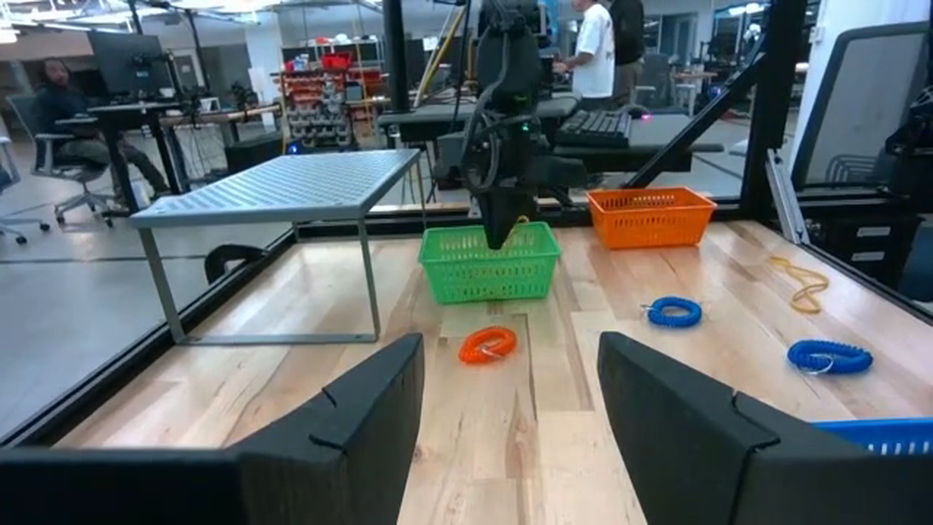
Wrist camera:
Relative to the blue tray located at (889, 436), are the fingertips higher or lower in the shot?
Higher
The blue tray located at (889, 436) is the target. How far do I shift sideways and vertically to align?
Right: 0.200 m and down: 0.105 m
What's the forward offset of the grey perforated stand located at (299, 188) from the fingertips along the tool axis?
0.381 m
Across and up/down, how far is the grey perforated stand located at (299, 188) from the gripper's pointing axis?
Left: 0.186 m and down: 0.033 m
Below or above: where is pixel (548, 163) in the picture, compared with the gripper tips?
Above
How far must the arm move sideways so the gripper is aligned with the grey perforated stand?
Left: 0.186 m
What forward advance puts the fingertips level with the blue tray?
0.096 m
